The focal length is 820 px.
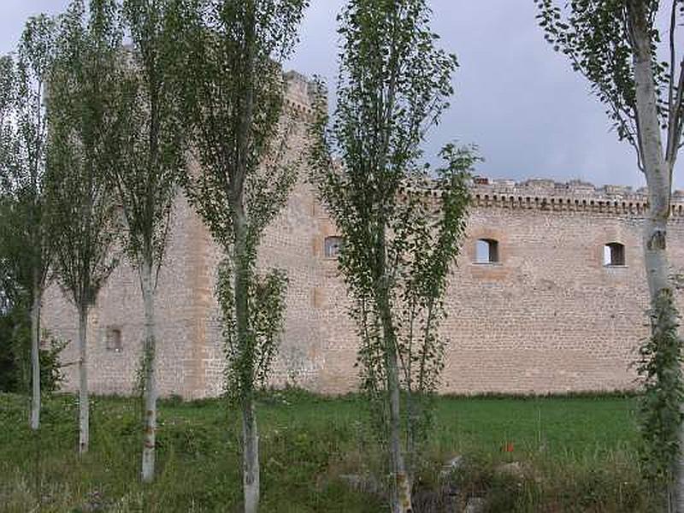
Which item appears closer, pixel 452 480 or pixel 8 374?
pixel 452 480

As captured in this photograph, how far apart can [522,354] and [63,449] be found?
15699mm

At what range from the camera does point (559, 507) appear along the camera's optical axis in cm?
716

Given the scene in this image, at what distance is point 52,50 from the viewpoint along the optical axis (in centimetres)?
1200

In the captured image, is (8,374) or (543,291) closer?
(8,374)

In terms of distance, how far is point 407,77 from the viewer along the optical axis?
21.6 feet

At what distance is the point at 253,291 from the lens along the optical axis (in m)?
7.65

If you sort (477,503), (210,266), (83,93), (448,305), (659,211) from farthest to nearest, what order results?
(448,305), (210,266), (83,93), (477,503), (659,211)

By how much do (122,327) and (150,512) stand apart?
472 inches

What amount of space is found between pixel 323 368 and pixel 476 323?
5.16 meters

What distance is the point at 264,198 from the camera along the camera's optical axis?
8.48 metres

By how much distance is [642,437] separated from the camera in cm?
553

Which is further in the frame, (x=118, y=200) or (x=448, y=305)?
(x=448, y=305)

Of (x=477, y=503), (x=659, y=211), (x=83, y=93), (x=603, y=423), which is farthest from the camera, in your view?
(x=603, y=423)

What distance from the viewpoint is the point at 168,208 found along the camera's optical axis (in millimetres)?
9781

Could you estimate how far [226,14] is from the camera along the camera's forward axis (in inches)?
310

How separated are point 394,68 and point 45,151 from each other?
7174 mm

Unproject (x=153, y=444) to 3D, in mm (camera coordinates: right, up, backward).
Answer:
(-2077, -2067, -9070)

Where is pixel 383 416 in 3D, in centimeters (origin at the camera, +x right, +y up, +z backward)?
(34, -131, -673)

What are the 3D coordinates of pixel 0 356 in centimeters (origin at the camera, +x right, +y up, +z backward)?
(-756, -220, -1822)

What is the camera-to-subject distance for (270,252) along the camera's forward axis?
19.5 m

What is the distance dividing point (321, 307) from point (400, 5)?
14955 mm

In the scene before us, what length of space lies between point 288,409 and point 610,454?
9.47m
